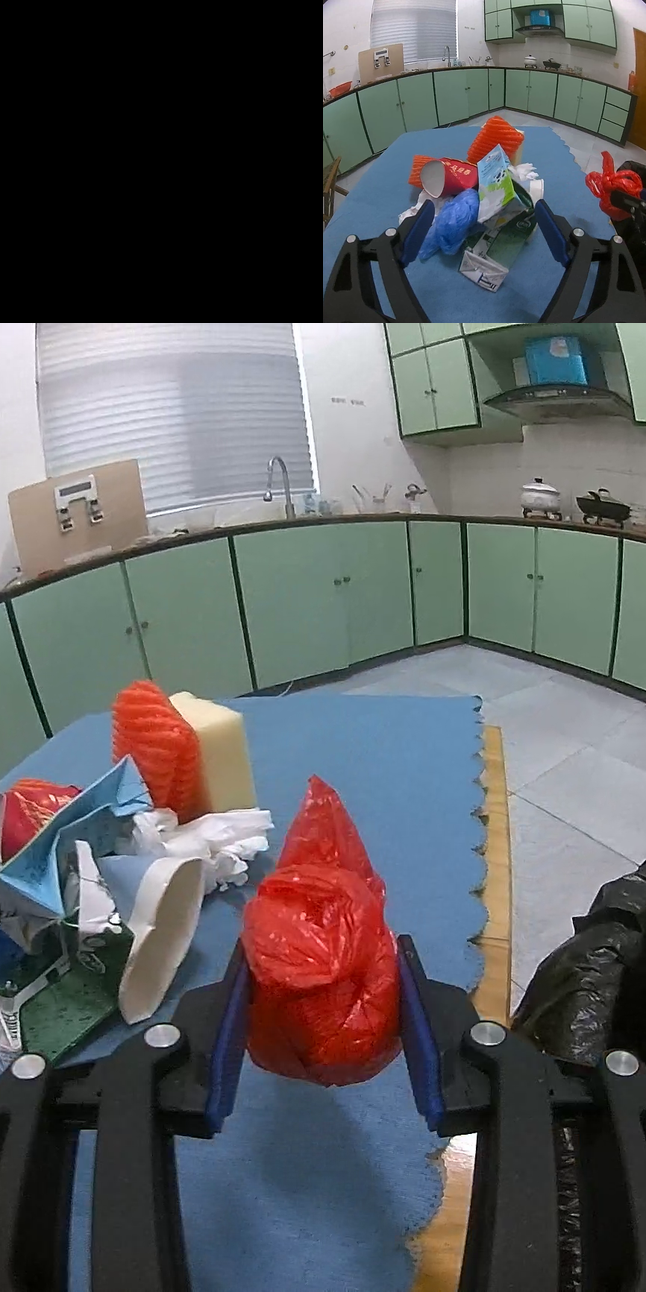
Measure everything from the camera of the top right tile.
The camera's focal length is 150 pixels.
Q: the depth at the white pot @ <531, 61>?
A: 2068 mm
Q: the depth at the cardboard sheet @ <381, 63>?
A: 1104 mm
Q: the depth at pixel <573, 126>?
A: 1925 mm
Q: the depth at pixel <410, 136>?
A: 482 mm
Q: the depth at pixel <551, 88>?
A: 1900 mm
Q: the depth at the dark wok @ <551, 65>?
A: 1859 mm
